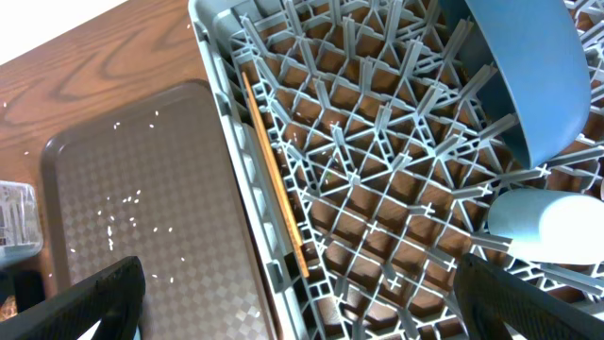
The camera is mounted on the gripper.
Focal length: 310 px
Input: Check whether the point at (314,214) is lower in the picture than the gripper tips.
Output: No
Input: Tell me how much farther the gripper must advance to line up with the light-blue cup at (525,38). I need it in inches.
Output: About 5.2 in
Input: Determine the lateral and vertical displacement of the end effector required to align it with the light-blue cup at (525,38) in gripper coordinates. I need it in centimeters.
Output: Right 13.9 cm, up 6.6 cm
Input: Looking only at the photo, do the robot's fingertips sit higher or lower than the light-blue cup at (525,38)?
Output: Lower
